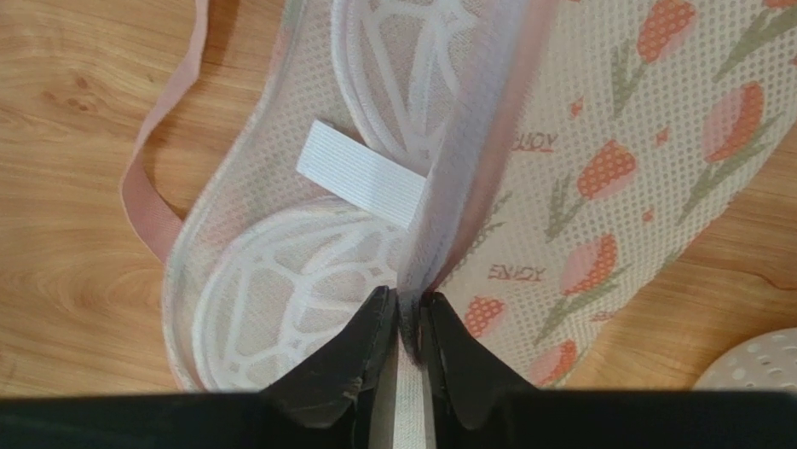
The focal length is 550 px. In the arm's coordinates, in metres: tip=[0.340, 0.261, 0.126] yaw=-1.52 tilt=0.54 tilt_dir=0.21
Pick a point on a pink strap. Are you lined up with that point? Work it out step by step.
Pink strap: at (154, 220)
Going straight down, the gripper lands at: (435, 191)
Error right in the picture ≈ -0.138 m
Error up in the picture ≈ -0.016 m
Picture right, in the arm's axes = (cos(yaw), sin(yaw)) = (cos(-1.52), sin(-1.52)) = (0.051, -0.999)
Picture up, in the arm's axes = (-sin(yaw), cos(yaw)) = (0.999, 0.051)
Move = error right × picture right + error up × picture up = -0.138 × (0.051, -0.999) + (-0.016) × (0.999, 0.051) = (-0.023, 0.137) m
New position = tip + move = (0.340, 0.261) + (-0.023, 0.137) = (0.317, 0.398) m
Distance to move = √((-0.023)² + 0.137²) = 0.139 m
Lined up (within 0.02 m)? 0.139 ≥ 0.02, so no
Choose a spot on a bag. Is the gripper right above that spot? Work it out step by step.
Bag: at (563, 75)
Going straight down, the gripper lands at: (435, 191)
Error right in the picture ≈ 0.050 m
Error up in the picture ≈ 0.053 m
Picture right, in the arm's axes = (cos(yaw), sin(yaw)) = (cos(-1.52), sin(-1.52)) = (0.051, -0.999)
Picture up, in the arm's axes = (-sin(yaw), cos(yaw)) = (0.999, 0.051)
Move = error right × picture right + error up × picture up = 0.050 × (0.051, -0.999) + 0.053 × (0.999, 0.051) = (0.055, -0.047) m
New position = tip + move = (0.340, 0.261) + (0.055, -0.047) = (0.395, 0.214) m
Distance to move = √(0.055² + (-0.047)²) = 0.072 m
Lined up (within 0.02 m)? 0.072 ≥ 0.02, so no
